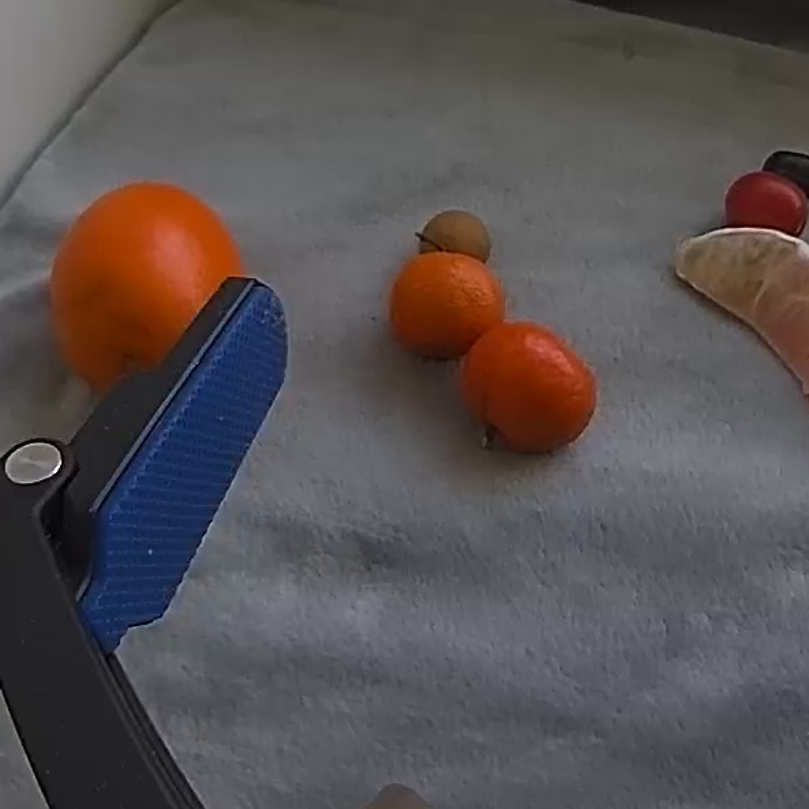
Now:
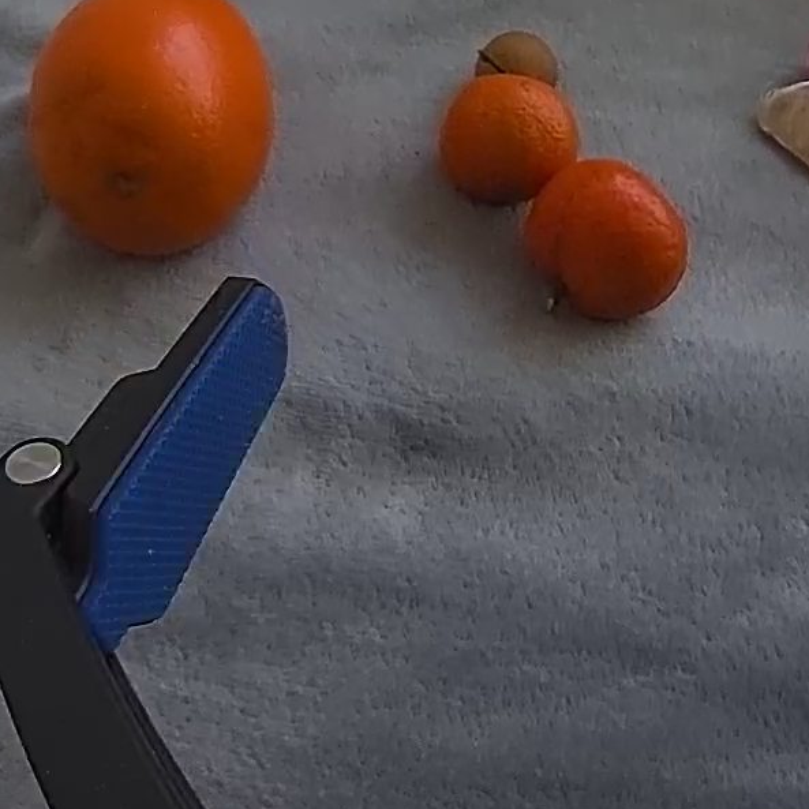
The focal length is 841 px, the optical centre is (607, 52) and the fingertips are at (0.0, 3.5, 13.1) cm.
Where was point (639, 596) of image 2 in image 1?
[559, 677]
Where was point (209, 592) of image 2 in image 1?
[213, 674]
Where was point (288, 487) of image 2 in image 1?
[274, 593]
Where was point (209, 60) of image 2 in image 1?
[190, 256]
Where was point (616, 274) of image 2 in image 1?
[531, 419]
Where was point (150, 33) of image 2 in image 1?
[141, 239]
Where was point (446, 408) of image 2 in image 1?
[399, 529]
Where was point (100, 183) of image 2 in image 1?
[111, 362]
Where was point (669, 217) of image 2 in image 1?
[575, 368]
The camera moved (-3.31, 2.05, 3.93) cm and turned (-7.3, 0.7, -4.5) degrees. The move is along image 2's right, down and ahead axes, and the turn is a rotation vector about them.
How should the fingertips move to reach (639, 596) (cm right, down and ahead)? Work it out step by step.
In image 1: (559, 677)
Lens distortion: too large to triangulate
Depth by eye ≈ 15.2 cm
Right of the camera ≈ 0.7 cm
Down from the camera ≈ 11.6 cm
From the fingertips = (right, down, depth) - fingertips = (0.7, 11.6, 15.2) - (0.0, 3.5, 13.1) = (0.7, 8.1, 2.1) cm
Between the fingers? no
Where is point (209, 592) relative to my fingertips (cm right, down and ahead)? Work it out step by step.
In image 1: (213, 674)
Lens distortion: too large to triangulate
Depth by eye ≈ 12.8 cm
Right of the camera ≈ -7.9 cm
Down from the camera ≈ 10.7 cm
From the fingertips = (right, down, depth) - fingertips = (-7.9, 10.7, 12.8) - (0.0, 3.5, 13.1) = (-7.9, 7.2, -0.3) cm
Between the fingers? no
